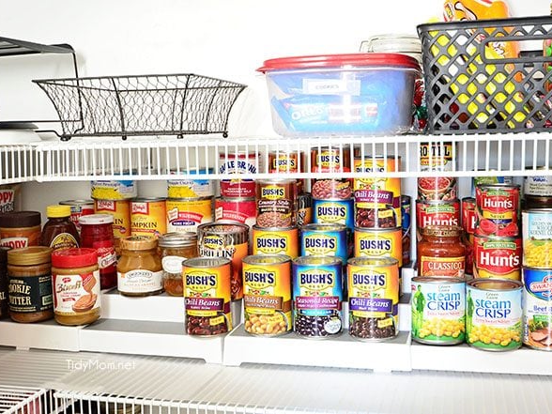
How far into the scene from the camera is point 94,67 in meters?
1.80

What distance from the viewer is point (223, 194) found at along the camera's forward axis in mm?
1533

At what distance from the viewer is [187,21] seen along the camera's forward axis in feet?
5.66

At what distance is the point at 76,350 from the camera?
145cm

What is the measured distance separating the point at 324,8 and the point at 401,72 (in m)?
0.43

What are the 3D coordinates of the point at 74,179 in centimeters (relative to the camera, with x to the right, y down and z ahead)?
(-39, -5, 143)

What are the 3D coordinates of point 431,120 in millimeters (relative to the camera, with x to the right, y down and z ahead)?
(260, -144, 1216)

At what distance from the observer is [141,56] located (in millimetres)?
1762

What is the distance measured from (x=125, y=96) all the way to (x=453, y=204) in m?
0.80

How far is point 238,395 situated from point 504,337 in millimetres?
463

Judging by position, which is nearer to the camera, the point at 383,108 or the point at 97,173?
the point at 383,108

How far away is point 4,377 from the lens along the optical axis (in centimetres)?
131

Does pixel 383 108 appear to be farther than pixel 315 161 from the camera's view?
No

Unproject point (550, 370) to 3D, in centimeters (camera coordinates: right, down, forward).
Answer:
(47, 28, 125)

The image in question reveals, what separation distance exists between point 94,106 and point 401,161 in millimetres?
725

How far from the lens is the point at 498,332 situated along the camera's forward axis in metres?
1.24

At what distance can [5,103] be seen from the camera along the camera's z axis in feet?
6.24

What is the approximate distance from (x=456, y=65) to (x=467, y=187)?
0.43 m

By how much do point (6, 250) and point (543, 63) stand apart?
107 cm

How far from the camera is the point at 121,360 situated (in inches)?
55.5

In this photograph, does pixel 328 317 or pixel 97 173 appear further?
pixel 97 173
